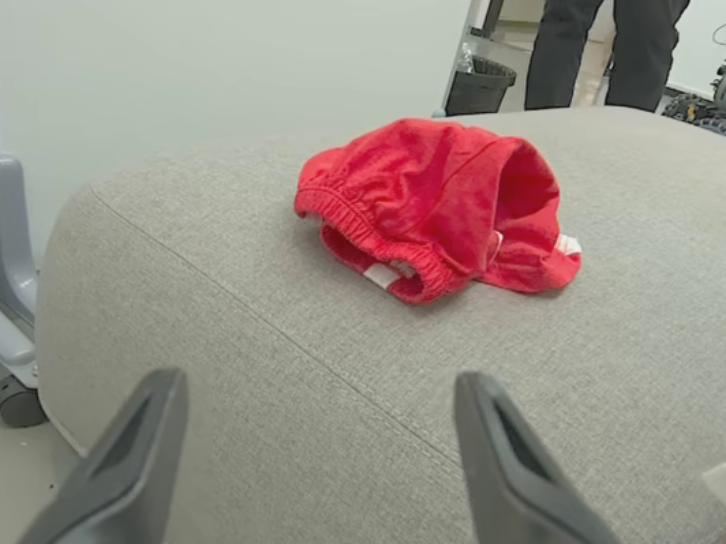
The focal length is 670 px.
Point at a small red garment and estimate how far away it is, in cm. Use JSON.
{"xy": [430, 195], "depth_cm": 39.8}
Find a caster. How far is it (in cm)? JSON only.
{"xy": [18, 406], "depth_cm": 73.8}
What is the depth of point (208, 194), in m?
0.502
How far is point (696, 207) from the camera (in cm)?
65.5
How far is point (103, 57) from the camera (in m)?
0.810
